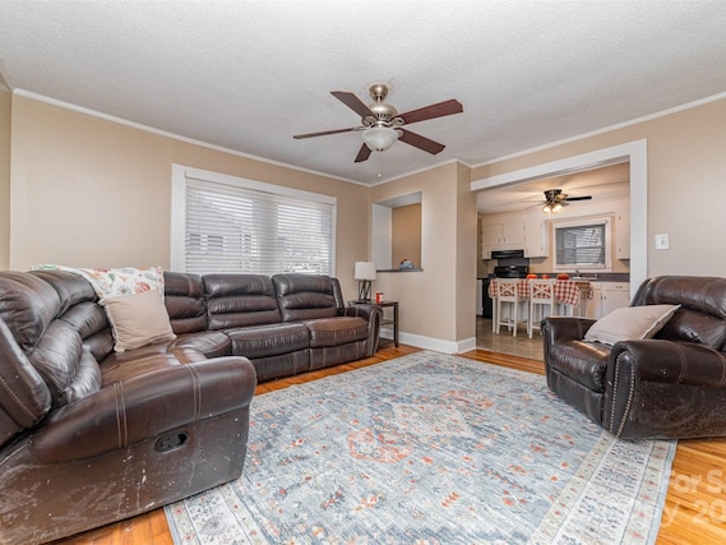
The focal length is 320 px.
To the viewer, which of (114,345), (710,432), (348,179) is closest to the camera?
(710,432)

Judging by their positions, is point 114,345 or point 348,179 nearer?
point 114,345

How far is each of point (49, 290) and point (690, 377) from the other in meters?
3.22

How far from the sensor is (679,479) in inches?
56.8

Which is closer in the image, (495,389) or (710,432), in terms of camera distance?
(710,432)

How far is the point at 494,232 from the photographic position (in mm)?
7273

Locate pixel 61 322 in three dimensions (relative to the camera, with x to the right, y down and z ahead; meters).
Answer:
(-1.47, 0.24, 1.67)

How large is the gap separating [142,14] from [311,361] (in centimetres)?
283

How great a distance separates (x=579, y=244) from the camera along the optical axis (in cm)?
614

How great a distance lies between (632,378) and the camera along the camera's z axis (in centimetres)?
168

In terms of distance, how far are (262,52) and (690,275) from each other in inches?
147

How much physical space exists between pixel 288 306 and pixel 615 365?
3.10 meters

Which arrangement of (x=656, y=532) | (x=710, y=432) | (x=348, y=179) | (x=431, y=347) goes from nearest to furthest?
1. (x=656, y=532)
2. (x=710, y=432)
3. (x=431, y=347)
4. (x=348, y=179)

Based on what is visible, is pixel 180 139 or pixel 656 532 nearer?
pixel 656 532

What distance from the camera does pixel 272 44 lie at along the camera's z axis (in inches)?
80.5

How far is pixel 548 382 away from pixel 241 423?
2.33 metres

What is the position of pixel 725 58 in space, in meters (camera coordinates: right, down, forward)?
(2.40, -1.42, 1.99)

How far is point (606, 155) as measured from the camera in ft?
9.86

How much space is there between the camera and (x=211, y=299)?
11.2 feet

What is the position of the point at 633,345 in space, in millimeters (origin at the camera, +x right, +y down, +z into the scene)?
(1504, 403, 1695)

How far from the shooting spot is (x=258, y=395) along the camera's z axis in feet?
8.74

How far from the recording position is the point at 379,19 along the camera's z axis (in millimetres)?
1800

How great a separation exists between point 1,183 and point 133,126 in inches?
45.1
